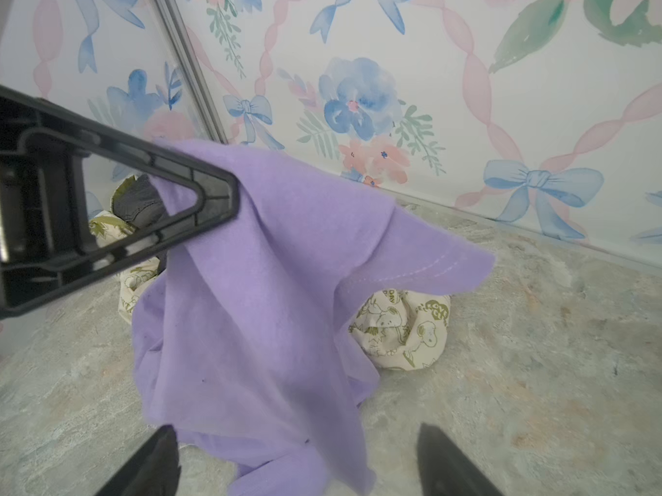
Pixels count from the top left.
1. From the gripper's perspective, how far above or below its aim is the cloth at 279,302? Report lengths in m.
up 0.018 m
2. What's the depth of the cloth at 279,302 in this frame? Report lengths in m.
0.122 m
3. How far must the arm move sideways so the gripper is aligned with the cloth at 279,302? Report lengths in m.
left 0.006 m
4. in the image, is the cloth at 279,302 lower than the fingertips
no
